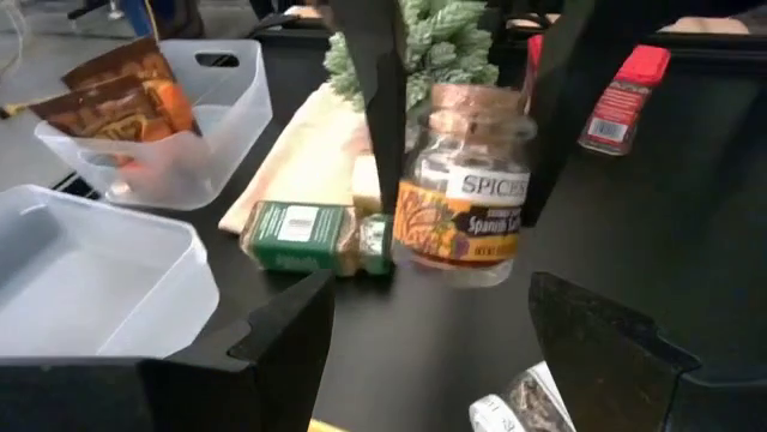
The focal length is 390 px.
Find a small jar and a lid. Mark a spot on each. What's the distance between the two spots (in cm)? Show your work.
Small jar: at (467, 173), depth ≈ 11.1 cm
Lid: at (642, 70), depth ≈ 33.2 cm
Offset across the image ≈ 23.0 cm
Depth offset = 33.2 - 11.1 = 22.1 cm
Total distance = sqrt(offset across the image^2 + depth offset^2) = sqrt(23.0^2 + 22.1^2) = 31.9 cm
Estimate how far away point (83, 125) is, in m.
0.303
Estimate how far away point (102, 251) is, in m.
0.333
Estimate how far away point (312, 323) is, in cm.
8.5
